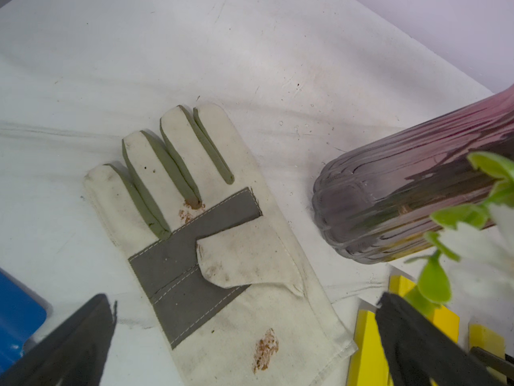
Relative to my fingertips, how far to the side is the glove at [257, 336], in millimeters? 6 mm to the right.
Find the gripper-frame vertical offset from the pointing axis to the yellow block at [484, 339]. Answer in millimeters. 193 mm down.
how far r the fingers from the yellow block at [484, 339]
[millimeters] 327 mm.
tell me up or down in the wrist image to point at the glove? Down.
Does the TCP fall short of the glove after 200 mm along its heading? No.
